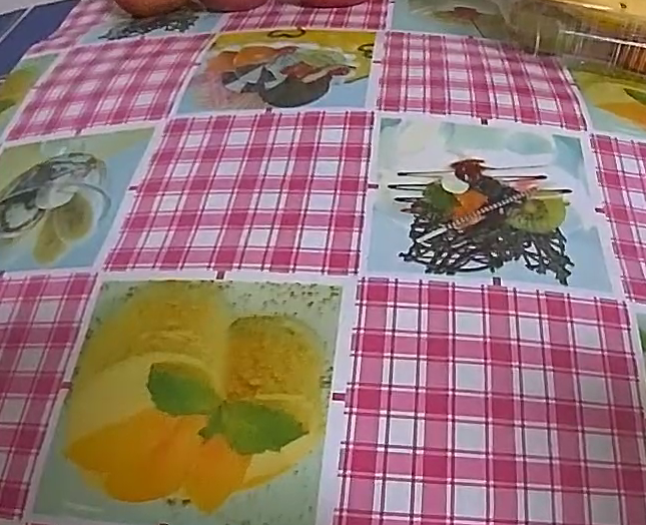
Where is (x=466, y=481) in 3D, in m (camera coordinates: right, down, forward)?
(0.052, 0.077, 0.205)

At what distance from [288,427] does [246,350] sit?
0.041 metres

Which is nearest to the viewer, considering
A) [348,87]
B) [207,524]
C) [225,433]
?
[207,524]

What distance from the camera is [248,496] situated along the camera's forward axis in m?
0.205

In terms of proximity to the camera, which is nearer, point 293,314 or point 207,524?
point 207,524

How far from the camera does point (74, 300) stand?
0.905ft

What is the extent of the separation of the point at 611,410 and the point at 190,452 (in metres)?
0.167

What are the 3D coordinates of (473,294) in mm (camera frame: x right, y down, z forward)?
(65, 12, 263)

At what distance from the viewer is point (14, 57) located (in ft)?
1.575

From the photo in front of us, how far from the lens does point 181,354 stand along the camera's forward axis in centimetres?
25.0

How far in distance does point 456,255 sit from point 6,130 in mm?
316

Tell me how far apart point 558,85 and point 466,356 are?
226 millimetres

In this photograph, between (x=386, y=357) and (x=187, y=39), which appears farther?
(x=187, y=39)

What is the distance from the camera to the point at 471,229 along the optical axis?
290mm

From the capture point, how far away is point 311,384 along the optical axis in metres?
0.236

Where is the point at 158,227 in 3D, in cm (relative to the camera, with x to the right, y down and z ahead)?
(-8.2, -2.0, 30.4)

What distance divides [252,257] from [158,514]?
4.91 inches

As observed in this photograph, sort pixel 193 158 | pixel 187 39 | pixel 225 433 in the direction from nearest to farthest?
pixel 225 433 < pixel 193 158 < pixel 187 39

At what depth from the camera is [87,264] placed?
29.0cm

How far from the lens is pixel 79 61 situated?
0.438 metres

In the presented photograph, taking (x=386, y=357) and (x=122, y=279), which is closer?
(x=386, y=357)

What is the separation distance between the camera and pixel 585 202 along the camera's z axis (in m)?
0.303

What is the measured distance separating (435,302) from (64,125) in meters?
0.271
